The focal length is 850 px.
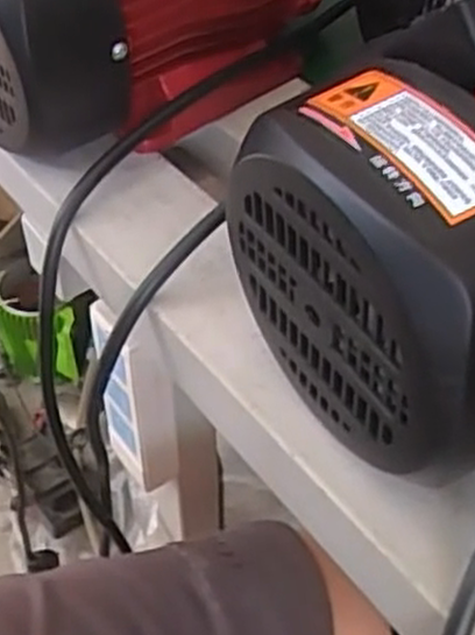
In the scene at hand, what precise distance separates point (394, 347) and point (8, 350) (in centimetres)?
104.3

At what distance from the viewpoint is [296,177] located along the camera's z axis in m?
0.243

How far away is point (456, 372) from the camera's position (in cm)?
22.5

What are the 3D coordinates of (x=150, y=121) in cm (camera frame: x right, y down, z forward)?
(-4.2, -9.6, 40.5)

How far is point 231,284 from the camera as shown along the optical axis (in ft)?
1.206

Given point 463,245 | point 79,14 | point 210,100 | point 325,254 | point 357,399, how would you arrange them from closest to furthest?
point 463,245, point 325,254, point 357,399, point 79,14, point 210,100

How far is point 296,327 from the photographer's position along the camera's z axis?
293mm

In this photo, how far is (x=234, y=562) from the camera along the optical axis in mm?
523

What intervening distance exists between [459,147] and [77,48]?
0.194 meters

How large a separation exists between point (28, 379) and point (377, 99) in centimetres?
104.6

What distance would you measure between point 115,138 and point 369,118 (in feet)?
0.648

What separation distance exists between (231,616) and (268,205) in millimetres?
296

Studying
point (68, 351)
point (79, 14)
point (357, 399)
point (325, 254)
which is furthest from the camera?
point (68, 351)

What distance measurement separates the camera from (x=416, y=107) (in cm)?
24.2

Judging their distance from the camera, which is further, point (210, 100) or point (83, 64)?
point (210, 100)

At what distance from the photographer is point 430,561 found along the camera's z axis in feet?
0.950

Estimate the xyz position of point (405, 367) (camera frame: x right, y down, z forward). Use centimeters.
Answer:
(4.5, 1.3, 24.1)

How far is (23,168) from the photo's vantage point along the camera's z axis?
0.423m

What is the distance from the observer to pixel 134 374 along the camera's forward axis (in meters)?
0.550

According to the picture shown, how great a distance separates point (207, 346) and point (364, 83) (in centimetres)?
13.1

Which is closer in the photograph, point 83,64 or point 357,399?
point 357,399

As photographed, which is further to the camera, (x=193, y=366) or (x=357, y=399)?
(x=193, y=366)

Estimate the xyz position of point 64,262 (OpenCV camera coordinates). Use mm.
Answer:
(-90, -28, 433)
